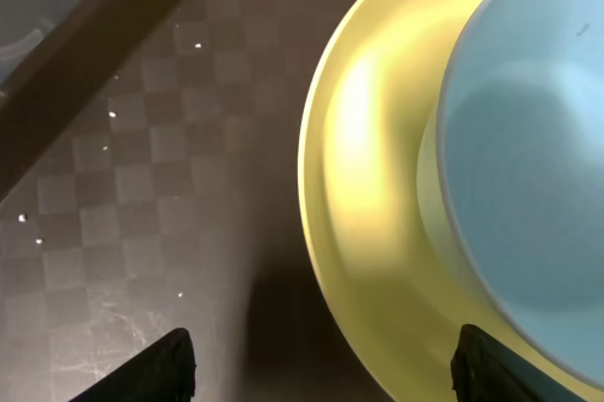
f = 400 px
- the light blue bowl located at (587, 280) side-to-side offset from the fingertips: Right 9 centimeters.
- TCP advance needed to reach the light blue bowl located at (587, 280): 4 centimeters.
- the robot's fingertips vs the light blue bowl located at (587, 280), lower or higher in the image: Lower.
